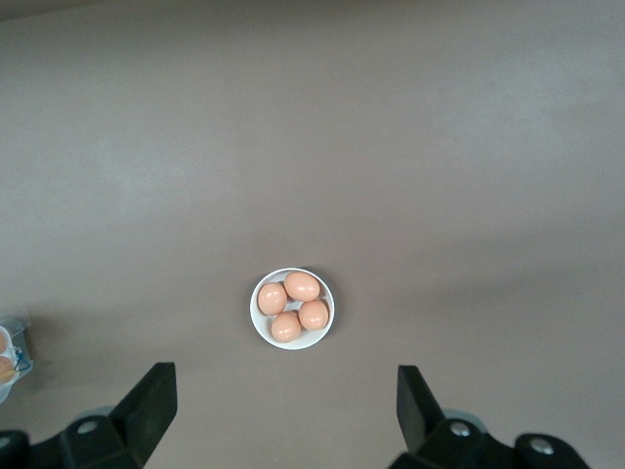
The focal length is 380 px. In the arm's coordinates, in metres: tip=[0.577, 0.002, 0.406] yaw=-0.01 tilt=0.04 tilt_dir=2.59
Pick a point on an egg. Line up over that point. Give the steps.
Egg: at (271, 295)
Where the gripper would land: (314, 250)
Error right in the image ≈ -0.059 m
Error up in the image ≈ -0.058 m
Image right, in the arm's axes = (cos(yaw), sin(yaw)) = (cos(-0.01), sin(-0.01)) = (1.000, -0.010)
Image up, in the arm's axes = (-sin(yaw), cos(yaw)) = (0.010, 1.000)
Move = error right · image right + error up · image up = -0.059 · (1.000, -0.010) + (-0.058) · (0.010, 1.000) = (-0.060, -0.057) m
Target = tip + move = (0.577, 0.002) + (-0.060, -0.057) = (0.517, -0.055) m
Length of the move = √((-0.060)² + (-0.057)²) = 0.083 m
Already lined up (within 0.02 m)? 0.083 ≥ 0.02, so no
